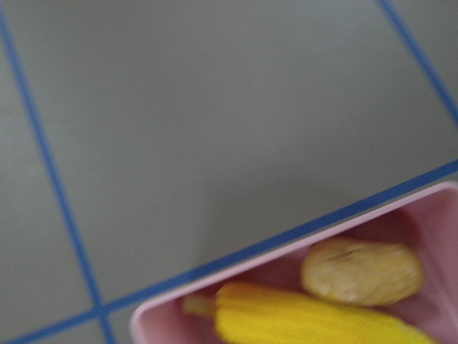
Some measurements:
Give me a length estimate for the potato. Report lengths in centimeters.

9.7 centimeters

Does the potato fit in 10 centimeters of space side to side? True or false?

True

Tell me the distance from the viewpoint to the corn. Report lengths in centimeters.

26.9 centimeters

